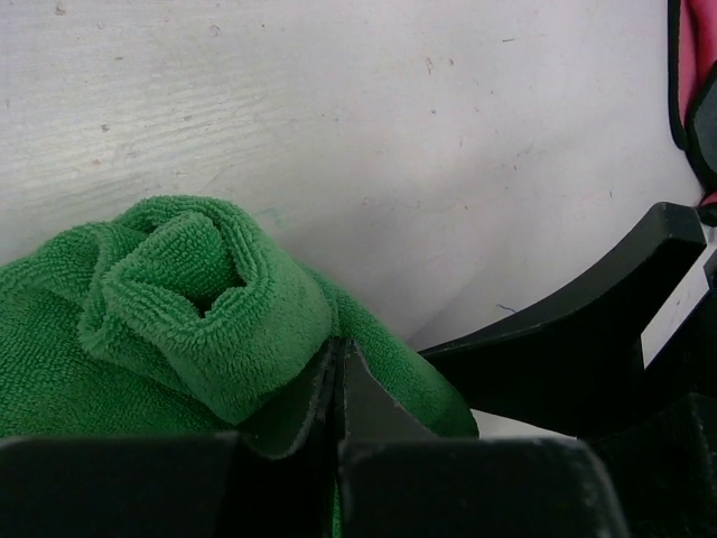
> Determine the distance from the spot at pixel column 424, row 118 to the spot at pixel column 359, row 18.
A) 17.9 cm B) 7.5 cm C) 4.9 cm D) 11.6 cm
C)
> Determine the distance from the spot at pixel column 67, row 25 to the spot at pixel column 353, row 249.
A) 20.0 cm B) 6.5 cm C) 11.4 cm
C)
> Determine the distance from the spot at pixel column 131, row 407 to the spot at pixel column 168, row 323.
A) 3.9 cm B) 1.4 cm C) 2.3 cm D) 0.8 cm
A)
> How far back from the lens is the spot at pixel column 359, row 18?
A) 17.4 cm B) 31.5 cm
A)
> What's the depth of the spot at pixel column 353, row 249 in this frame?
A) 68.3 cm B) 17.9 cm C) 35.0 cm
B)
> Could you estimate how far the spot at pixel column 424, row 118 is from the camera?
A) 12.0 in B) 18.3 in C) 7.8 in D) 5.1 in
C)
